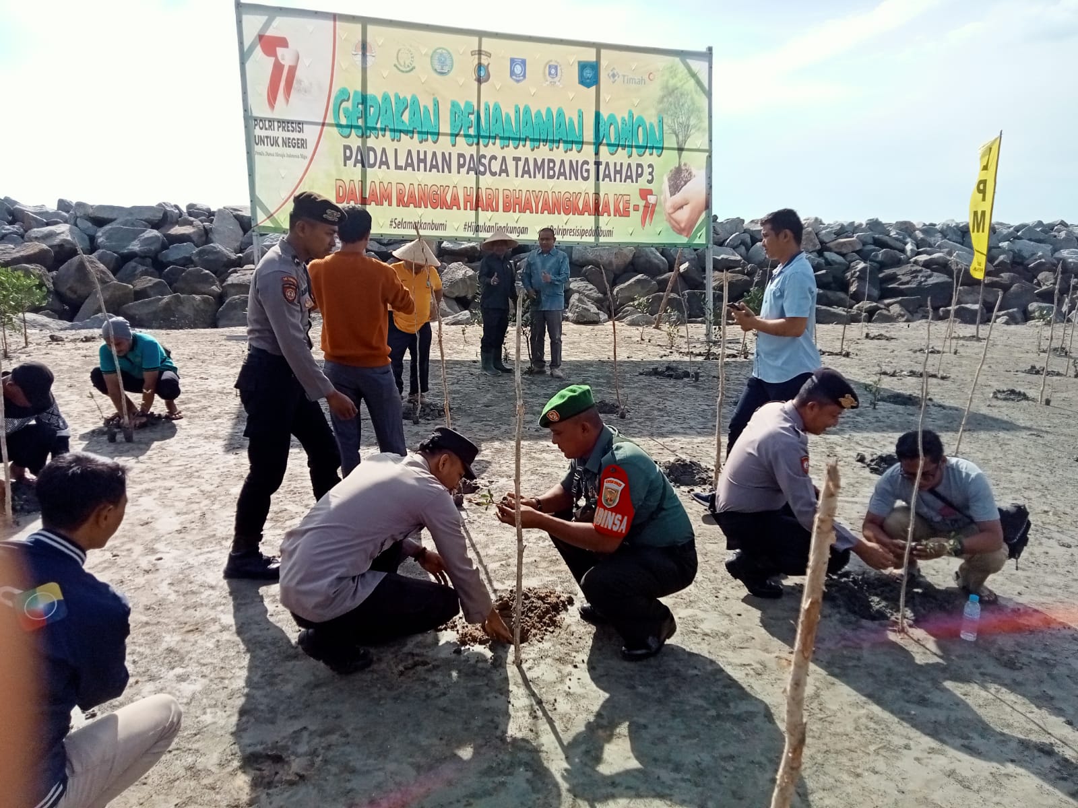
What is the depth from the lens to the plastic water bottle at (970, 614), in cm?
334.0
